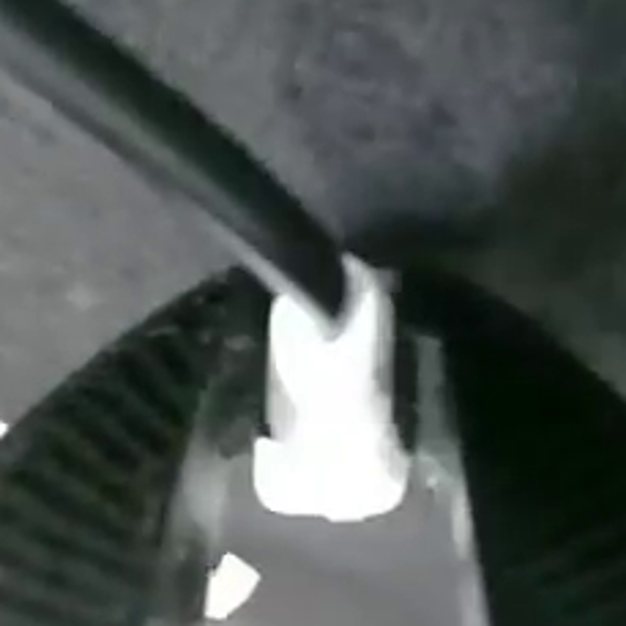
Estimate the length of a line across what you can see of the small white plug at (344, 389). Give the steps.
Real span ~ 1.2 cm
Opposite edges: (269, 389), (395, 389)
Span in the image = 395 - 269 = 126 px
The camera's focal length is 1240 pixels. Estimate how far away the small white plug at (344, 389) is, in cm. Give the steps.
Distance = focal length * real span / span in the image = 1240 * 1.2 / 126 = 11.8 cm
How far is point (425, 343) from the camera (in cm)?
12.3
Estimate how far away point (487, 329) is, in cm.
12.3
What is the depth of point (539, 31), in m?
0.091
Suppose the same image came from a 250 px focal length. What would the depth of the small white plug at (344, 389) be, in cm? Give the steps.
Distance = focal length * real span / span in the image = 250 * 1.2 / 126 = 2.4 cm
